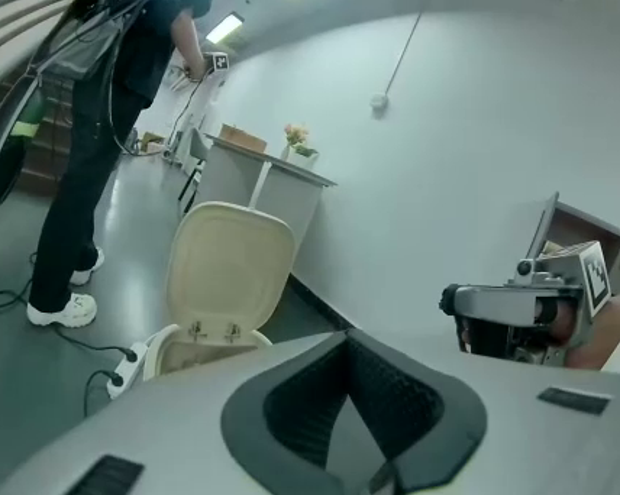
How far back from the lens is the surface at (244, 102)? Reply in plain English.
About 100.3 inches.

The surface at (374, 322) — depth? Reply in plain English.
Approximately 44.0 inches.

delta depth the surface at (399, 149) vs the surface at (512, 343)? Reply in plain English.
Just about 35.0 inches.

